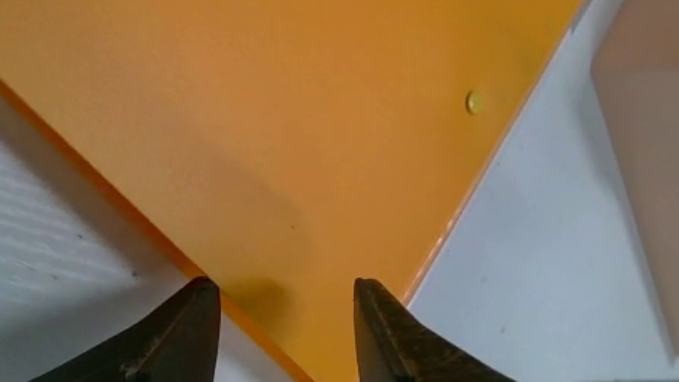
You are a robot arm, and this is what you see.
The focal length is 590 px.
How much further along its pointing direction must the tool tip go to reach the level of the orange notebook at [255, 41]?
Approx. 4.7 centimetres.
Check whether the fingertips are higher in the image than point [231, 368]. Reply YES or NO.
YES.
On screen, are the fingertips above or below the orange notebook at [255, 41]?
Below.
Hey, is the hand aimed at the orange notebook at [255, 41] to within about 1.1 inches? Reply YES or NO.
NO.
